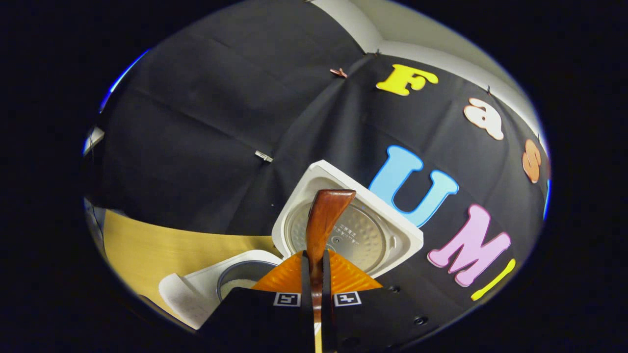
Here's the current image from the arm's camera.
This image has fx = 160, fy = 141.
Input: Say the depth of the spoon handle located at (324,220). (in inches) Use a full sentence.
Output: The depth of the spoon handle located at (324,220) is 4.1 inches.
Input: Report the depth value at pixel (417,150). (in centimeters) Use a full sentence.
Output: The camera is separated from pixel (417,150) by 54.1 centimeters.
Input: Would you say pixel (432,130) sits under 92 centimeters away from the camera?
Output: yes
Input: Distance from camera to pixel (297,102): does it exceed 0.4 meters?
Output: yes
